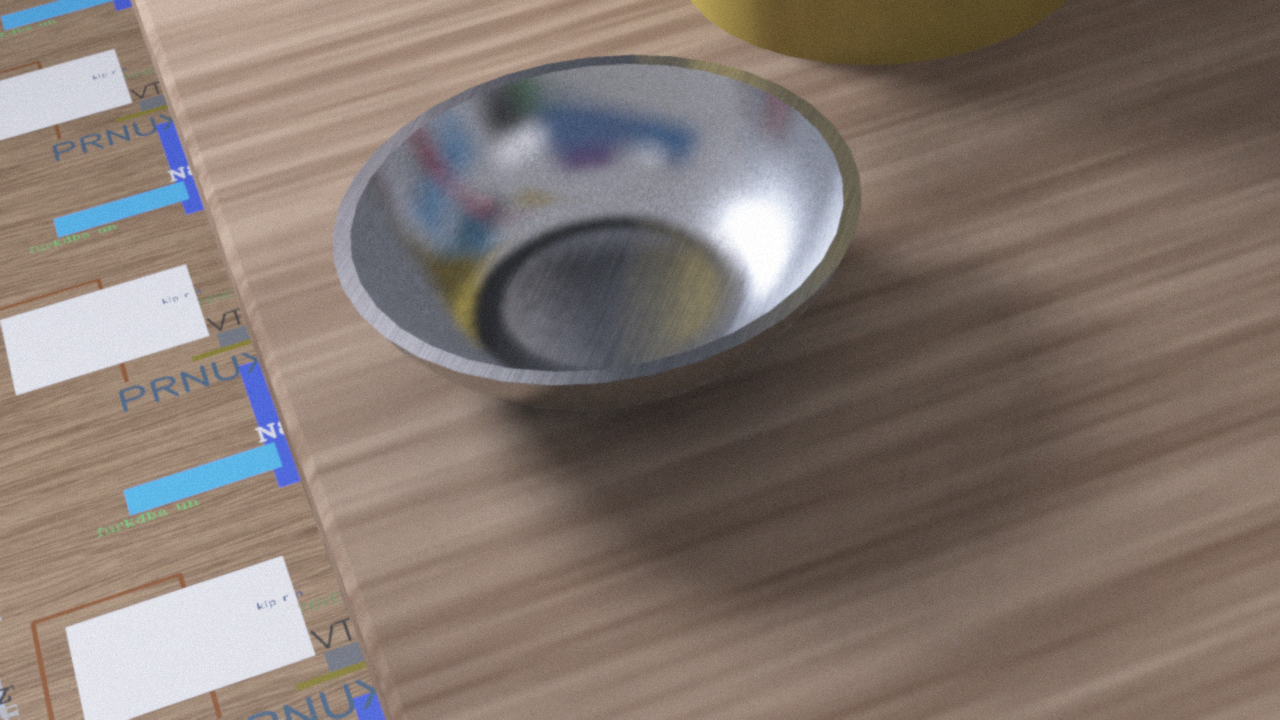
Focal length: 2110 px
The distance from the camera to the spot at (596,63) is 38.3 cm.
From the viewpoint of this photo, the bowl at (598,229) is 38.0 cm away.
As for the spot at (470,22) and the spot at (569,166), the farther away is the spot at (470,22).
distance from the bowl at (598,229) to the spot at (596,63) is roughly 3.1 cm
